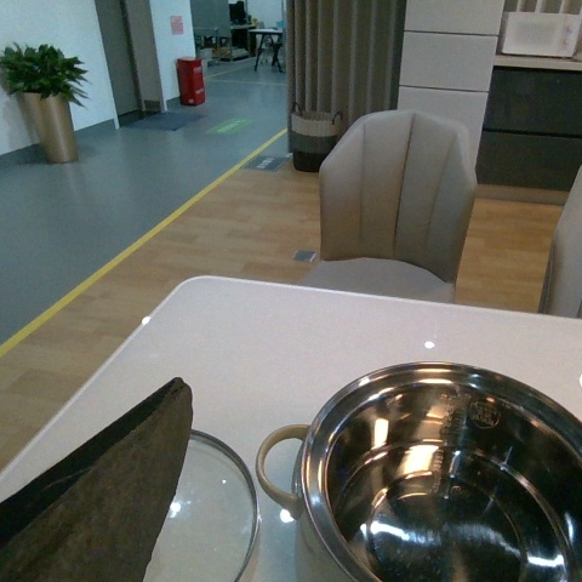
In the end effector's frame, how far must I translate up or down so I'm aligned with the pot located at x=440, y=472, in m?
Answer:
down: 0.303
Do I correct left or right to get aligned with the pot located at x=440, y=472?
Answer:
right
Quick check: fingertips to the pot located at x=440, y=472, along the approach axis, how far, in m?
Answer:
0.237
